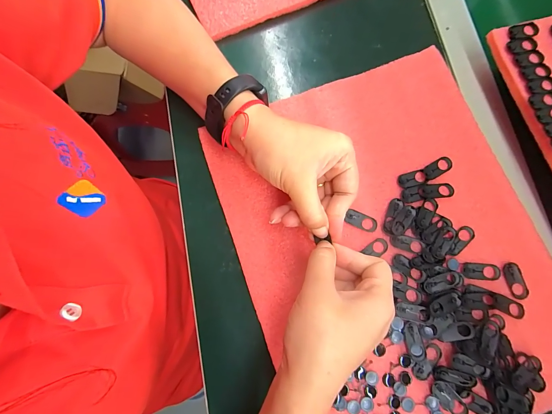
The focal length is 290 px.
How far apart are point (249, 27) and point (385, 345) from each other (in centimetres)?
34.6

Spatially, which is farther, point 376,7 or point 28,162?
point 376,7

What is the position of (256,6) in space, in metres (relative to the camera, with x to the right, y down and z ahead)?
(-0.021, -0.217, 0.309)

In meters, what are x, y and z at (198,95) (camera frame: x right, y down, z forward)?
(-0.066, -0.095, 0.243)

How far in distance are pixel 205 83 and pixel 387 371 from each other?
28.4cm

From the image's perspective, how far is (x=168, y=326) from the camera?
0.296 m

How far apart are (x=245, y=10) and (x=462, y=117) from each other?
0.253m

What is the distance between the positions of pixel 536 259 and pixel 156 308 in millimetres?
347

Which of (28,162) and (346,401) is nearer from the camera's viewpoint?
(28,162)

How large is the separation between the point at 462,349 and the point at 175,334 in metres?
0.279

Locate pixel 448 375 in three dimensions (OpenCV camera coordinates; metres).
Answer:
(0.143, 0.139, 0.236)

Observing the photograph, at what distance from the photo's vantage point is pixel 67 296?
0.183 metres

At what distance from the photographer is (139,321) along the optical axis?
0.750 ft

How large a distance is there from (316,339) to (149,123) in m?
0.692

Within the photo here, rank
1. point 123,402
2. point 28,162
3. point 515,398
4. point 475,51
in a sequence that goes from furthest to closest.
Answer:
point 475,51
point 515,398
point 123,402
point 28,162

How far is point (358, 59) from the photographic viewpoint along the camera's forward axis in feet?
1.003

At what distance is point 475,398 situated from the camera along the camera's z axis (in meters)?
0.234

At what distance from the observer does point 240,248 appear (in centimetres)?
26.1

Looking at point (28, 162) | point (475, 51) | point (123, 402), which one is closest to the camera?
point (28, 162)

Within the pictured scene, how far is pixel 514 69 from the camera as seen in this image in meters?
0.260

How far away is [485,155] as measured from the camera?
0.278 meters

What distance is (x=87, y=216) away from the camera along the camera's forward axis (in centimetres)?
20.2

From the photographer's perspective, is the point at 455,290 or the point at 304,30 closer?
the point at 455,290
